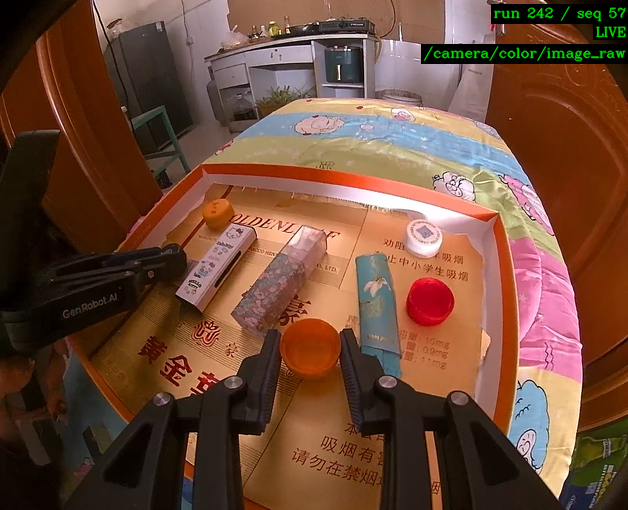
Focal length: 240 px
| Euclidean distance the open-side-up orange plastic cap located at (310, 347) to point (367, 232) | 11 cm |
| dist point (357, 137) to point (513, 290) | 29 cm |
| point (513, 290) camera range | 11 cm |
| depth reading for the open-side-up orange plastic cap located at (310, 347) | 12 cm |
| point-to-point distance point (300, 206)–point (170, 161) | 157 cm |
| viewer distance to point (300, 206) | 21 cm |
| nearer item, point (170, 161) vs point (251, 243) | point (251, 243) |
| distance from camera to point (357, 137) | 30 cm |
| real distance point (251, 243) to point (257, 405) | 14 cm |
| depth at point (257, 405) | 7 cm |
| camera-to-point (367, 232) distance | 18 cm |
